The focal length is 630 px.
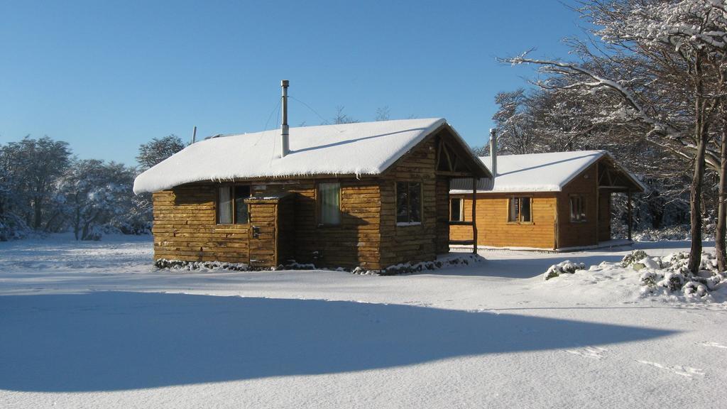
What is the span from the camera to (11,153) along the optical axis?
152ft

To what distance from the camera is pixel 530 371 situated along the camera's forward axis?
19.5 ft

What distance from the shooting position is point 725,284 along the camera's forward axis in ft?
34.9

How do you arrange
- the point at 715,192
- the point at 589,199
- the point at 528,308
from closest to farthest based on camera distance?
the point at 528,308 → the point at 715,192 → the point at 589,199

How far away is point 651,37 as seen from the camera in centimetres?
999

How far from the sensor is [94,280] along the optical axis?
51.1 feet

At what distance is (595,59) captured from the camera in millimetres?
11617

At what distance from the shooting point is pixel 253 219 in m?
16.9

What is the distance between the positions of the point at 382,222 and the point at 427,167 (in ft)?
8.71

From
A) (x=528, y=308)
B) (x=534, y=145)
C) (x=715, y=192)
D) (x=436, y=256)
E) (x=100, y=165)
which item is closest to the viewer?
(x=528, y=308)

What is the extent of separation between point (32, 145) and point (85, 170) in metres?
5.29

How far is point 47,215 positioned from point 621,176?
42.2m

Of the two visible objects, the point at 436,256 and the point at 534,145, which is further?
the point at 534,145

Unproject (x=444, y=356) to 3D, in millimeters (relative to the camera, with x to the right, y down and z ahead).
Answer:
(844, 1575, 6531)

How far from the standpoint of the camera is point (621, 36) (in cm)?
1075

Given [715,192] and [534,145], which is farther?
[534,145]

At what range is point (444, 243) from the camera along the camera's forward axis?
801 inches

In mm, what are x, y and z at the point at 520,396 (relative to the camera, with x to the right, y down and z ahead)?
(1305, 1594, 5219)

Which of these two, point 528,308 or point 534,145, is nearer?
point 528,308

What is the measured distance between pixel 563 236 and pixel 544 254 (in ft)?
6.40

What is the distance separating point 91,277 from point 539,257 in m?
14.2

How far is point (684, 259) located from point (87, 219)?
42101 mm

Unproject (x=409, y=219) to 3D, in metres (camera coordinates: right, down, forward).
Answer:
(1.24, 0.41, 17.09)
